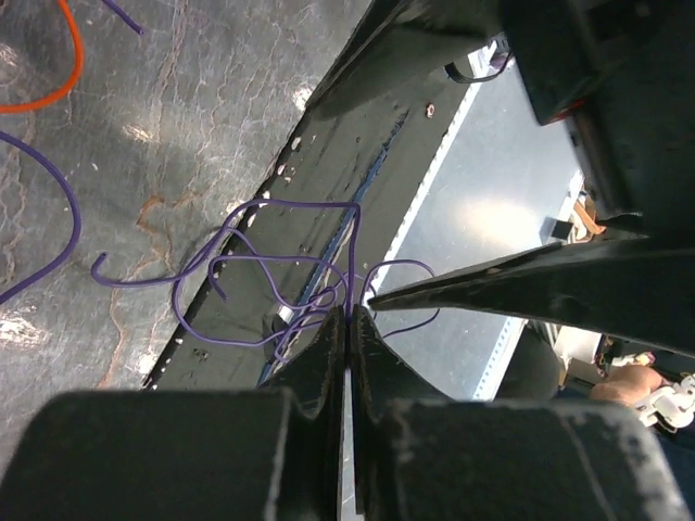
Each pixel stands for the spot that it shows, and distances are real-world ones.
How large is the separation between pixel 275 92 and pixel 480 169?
0.792ft

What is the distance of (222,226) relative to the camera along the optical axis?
7.18 inches

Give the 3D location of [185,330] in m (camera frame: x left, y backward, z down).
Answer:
(0.074, -0.187, 0.030)

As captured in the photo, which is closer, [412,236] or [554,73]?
[554,73]

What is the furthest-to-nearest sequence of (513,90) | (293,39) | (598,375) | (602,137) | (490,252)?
(598,375)
(490,252)
(513,90)
(293,39)
(602,137)

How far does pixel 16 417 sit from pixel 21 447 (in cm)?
14.8

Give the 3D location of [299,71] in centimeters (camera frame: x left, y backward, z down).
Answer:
(2.5, -19.6, -8.8)

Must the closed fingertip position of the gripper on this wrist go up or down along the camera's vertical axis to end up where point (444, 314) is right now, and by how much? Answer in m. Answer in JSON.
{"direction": "down", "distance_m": 0.030}

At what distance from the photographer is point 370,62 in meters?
0.139

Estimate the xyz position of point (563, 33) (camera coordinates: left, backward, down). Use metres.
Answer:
(-0.055, -0.112, -0.061)

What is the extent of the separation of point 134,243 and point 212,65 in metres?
0.074

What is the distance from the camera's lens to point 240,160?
0.184m

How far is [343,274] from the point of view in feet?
0.848

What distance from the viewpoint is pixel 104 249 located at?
0.493ft

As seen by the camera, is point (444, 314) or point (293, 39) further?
point (444, 314)

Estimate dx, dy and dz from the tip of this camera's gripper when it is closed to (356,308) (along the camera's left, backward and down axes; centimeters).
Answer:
(-0.3, 0.8, -0.4)

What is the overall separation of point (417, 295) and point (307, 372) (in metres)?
0.063

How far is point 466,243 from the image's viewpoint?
39.7 centimetres

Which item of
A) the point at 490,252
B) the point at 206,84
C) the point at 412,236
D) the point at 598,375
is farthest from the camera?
the point at 598,375

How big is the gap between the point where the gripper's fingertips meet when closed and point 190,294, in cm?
7.7

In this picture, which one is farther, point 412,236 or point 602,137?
point 412,236

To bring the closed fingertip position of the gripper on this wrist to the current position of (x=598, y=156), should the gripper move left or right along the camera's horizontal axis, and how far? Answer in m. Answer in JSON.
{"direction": "right", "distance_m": 0.075}

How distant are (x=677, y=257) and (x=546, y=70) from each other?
0.239ft

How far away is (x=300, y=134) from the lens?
0.207 metres

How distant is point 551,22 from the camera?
0.115 metres

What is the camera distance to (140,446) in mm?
31
